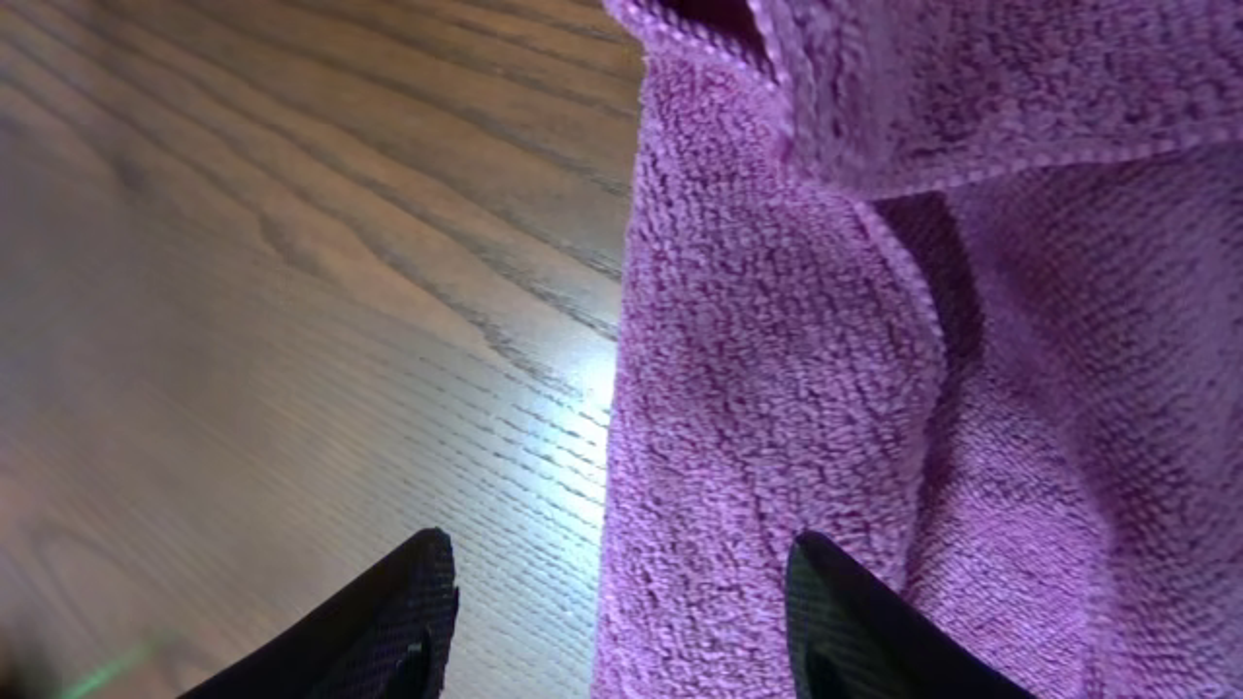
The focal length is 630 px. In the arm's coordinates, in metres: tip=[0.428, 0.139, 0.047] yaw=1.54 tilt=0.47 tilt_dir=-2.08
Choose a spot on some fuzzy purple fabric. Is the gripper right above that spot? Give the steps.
Fuzzy purple fabric: pixel (929, 366)
Spot straight below the gripper: (703, 469)
Gap right in the picture ≈ 0.041 m
Gap up in the picture ≈ 0.027 m
Picture right, in the arm's axes = (cos(yaw), sin(yaw)) = (cos(1.54), sin(1.54)) = (0.031, 1.000)
Picture up, in the arm's axes = (-sin(yaw), cos(yaw)) = (-1.000, 0.031)
Move = gap right × picture right + gap up × picture up = 0.041 × (0.031, 1.000) + 0.027 × (-1.000, 0.031) = (-0.026, 0.042) m
Target = tip + move = (0.428, 0.139) + (-0.026, 0.042) = (0.402, 0.181) m
Length of the move = √((-0.026)² + 0.042²) = 0.049 m
Lined up (within 0.02 m)? 0.049 ≥ 0.02, so no
